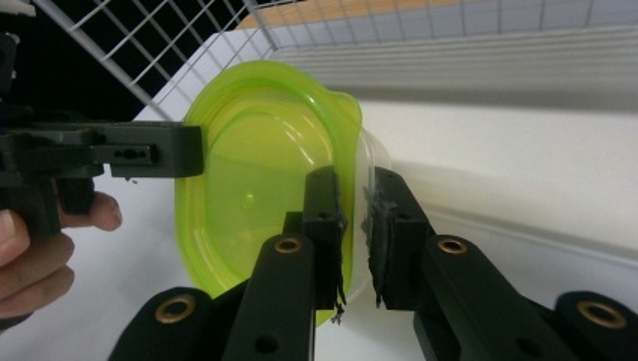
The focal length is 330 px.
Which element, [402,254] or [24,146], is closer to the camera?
[402,254]

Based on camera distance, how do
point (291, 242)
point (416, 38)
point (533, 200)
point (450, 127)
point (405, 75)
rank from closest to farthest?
point (291, 242)
point (533, 200)
point (450, 127)
point (405, 75)
point (416, 38)

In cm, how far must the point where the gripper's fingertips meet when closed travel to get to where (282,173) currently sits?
3.0

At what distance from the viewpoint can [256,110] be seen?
13.6 cm

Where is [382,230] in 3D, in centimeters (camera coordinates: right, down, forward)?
(1.6, 1.2, 8.0)

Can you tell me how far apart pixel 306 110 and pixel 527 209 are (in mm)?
126

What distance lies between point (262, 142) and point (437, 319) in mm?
94

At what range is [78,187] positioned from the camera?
169 mm

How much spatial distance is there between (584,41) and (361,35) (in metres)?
0.181

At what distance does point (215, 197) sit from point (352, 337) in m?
0.105

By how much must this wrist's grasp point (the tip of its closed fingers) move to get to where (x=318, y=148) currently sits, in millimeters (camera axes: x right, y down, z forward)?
(-9, -18, 7)

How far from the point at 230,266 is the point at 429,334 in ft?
0.346

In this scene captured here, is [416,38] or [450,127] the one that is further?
[416,38]

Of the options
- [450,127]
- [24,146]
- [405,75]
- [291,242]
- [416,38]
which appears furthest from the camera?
[416,38]

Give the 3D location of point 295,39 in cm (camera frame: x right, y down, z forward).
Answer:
(-2.6, -16.1, 37.4)

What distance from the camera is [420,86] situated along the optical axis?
24.9 centimetres

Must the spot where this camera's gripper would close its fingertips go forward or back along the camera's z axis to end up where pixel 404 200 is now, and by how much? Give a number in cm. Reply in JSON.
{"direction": "back", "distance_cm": 2.9}

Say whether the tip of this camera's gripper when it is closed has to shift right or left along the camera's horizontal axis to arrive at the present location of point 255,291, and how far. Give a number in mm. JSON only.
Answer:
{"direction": "left", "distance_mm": 20}

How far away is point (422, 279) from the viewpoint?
74mm

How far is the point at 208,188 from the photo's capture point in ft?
0.514

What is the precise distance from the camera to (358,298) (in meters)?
0.189

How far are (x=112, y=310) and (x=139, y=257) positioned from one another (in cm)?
4.6

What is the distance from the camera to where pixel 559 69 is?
0.676 ft

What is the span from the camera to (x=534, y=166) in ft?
0.581

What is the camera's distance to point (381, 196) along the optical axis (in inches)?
3.44

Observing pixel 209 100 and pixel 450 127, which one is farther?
pixel 450 127

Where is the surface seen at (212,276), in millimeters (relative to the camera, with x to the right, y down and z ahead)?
(-49, 44, 151)
